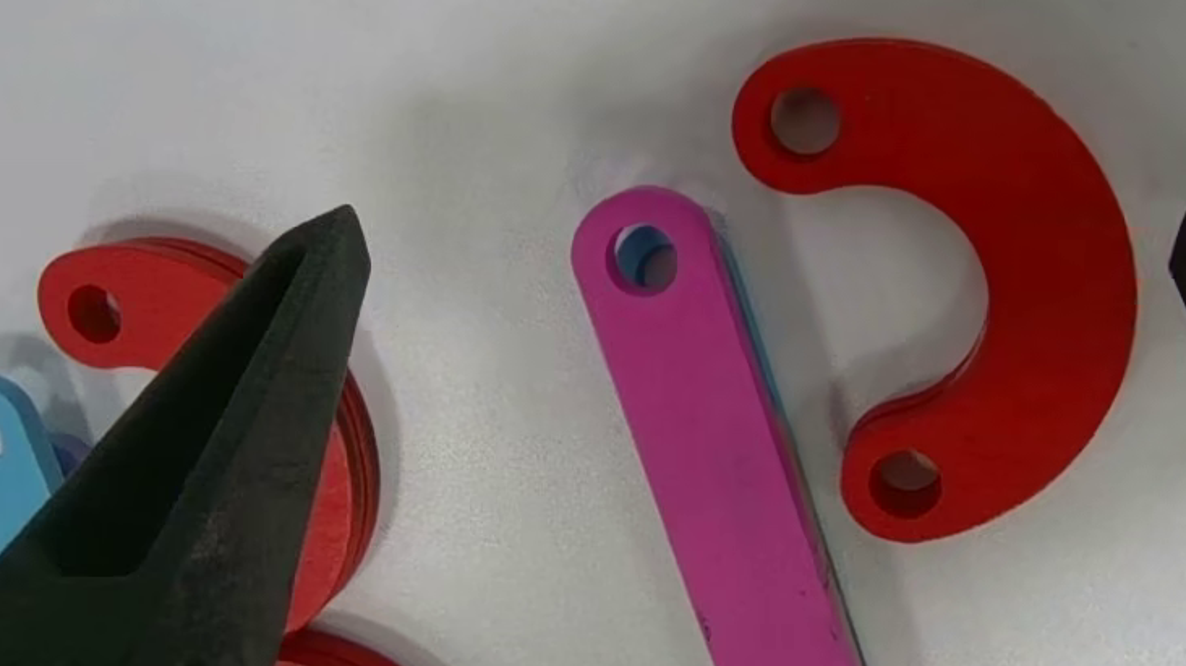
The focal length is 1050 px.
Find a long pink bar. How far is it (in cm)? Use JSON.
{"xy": [678, 342], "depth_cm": 14.0}
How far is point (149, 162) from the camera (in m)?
0.16
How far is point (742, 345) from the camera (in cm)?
13.8
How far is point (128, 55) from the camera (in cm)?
16.1
